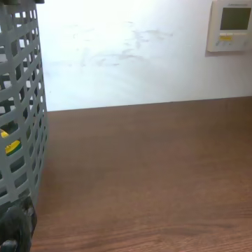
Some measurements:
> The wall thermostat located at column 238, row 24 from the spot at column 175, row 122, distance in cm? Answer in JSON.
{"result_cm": 30.7}
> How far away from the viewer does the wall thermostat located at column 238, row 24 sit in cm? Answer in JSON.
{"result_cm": 56.1}
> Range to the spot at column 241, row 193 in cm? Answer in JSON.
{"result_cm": 33.0}
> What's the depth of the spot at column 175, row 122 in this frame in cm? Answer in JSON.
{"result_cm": 54.2}
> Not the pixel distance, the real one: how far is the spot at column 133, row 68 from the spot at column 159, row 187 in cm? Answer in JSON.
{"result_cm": 34.4}
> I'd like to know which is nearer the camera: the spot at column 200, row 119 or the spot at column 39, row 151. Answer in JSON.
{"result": "spot at column 39, row 151"}
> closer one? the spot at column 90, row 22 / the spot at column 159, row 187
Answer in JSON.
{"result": "spot at column 159, row 187"}
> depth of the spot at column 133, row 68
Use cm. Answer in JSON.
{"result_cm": 59.0}
